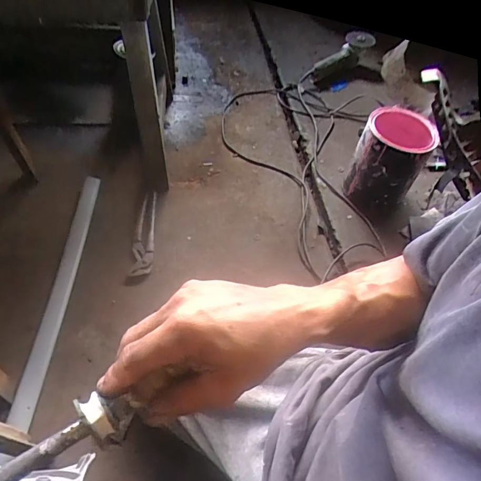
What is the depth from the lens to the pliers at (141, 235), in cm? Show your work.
Edges: (152, 191), (138, 277)
Real size across the line of sight ≈ 19.8 cm
Size in pixels = √((152 - 138)² + (277 - 191)²) = 87 px
Focal length ≈ 410 px
Depth = focal length · real size / size in pixels = 410 · 19.8 / 87 = 93.3 cm
